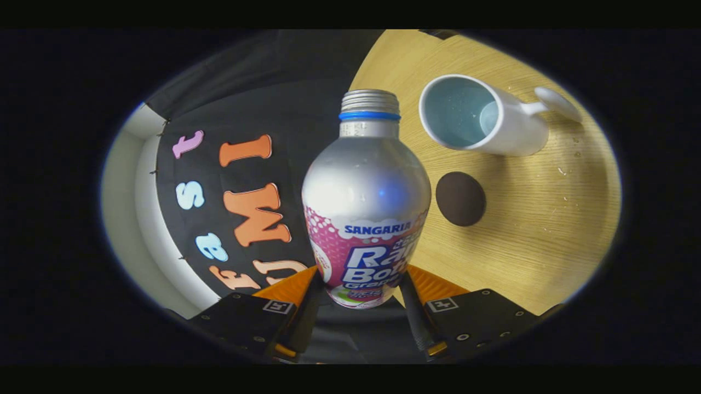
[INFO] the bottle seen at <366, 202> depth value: 64 millimeters.
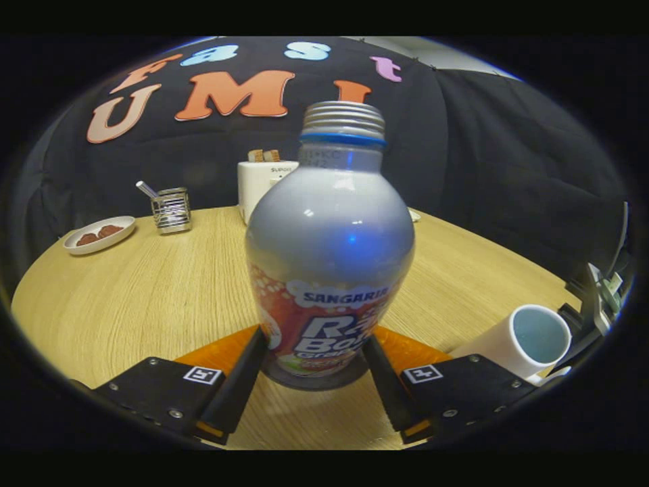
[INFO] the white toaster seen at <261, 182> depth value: 289 millimeters.
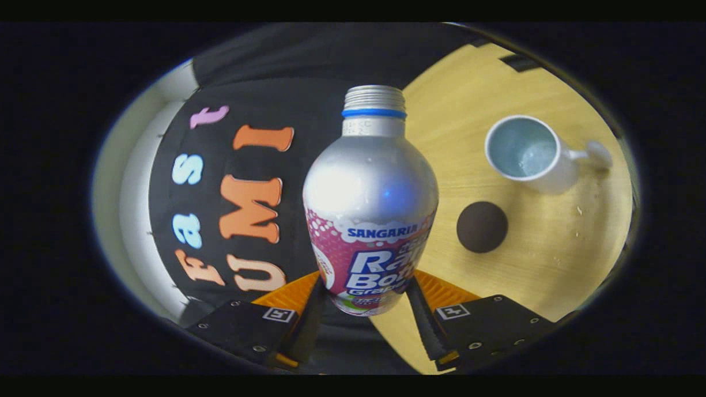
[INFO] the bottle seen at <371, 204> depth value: 61 millimeters.
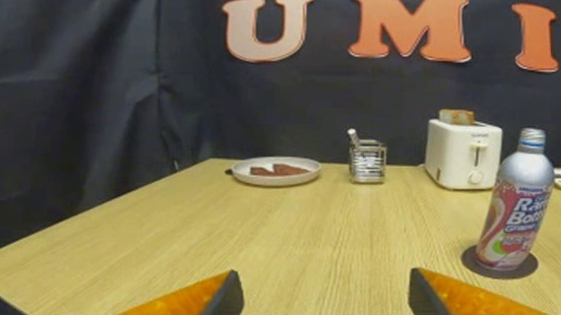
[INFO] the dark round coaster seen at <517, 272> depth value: 207 millimeters.
